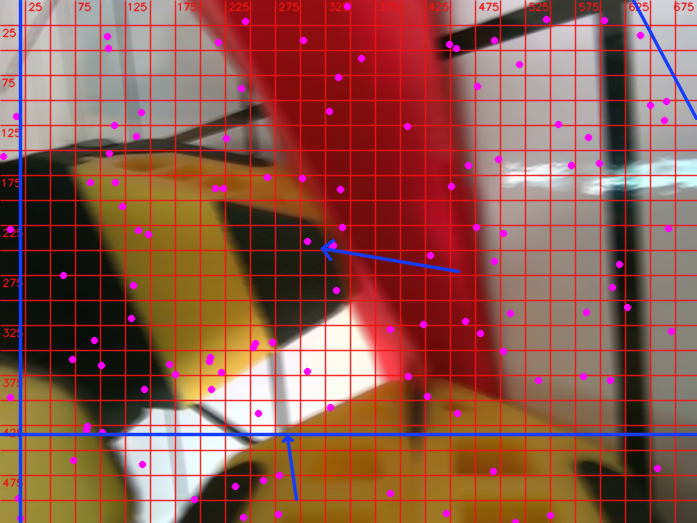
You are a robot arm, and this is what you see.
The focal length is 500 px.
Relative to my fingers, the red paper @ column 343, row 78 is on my left.
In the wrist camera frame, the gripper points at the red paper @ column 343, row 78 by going up.
